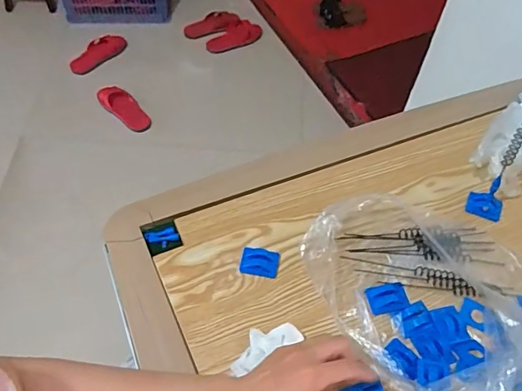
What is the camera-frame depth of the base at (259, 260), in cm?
57.0
